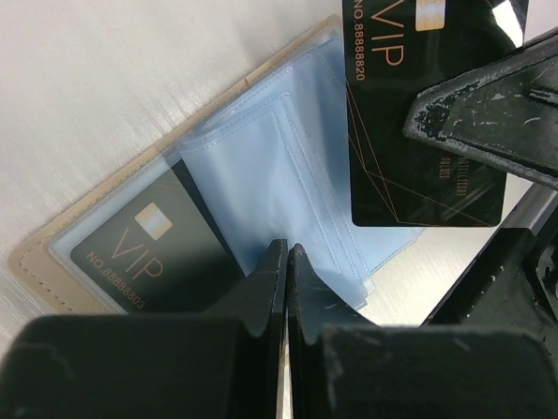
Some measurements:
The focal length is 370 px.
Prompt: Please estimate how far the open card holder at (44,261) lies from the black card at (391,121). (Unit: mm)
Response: 123 millimetres

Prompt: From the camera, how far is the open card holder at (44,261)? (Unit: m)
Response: 0.116 metres

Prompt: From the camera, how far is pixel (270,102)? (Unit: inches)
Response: 5.5 inches

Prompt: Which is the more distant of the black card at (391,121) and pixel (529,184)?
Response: Pixel (529,184)

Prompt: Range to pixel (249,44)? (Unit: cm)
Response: 14.7 centimetres

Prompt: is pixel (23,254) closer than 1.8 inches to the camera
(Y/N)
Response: N

